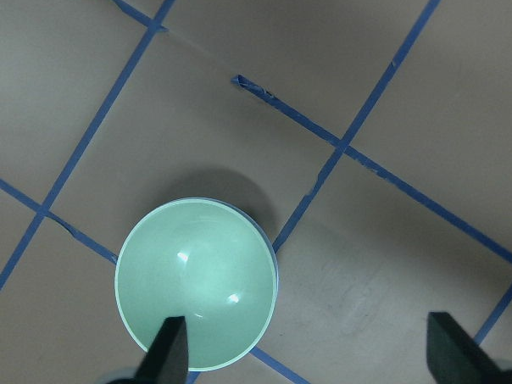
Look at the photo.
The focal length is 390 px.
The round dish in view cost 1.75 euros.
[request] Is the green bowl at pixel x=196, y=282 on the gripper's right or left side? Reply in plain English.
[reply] Left.
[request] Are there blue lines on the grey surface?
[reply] Yes, blue lines cross the grey surface.
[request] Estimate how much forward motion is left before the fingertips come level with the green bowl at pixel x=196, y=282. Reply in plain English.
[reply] Looks like 25.2 cm.
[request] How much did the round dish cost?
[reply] The round dish cost 1.75 euros.
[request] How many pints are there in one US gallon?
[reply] There are 8 pints in one US gallon.
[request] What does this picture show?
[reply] A pale green, round, bowl-like dish sits on a grey surface marked with crossing blue lines, with dark gripper fingers at the bottom edge.
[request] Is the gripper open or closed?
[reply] It is open.
